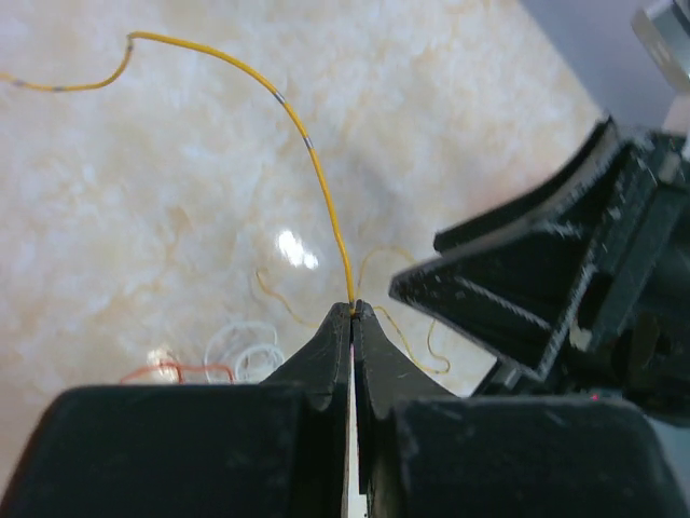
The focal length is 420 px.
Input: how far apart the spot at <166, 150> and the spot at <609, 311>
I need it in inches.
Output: It's about 11.8 inches.
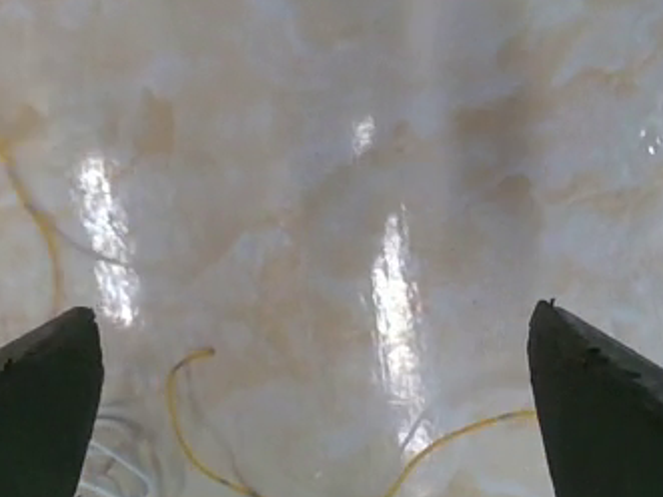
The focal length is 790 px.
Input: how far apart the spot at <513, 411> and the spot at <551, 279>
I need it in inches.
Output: It's about 1.7 inches.
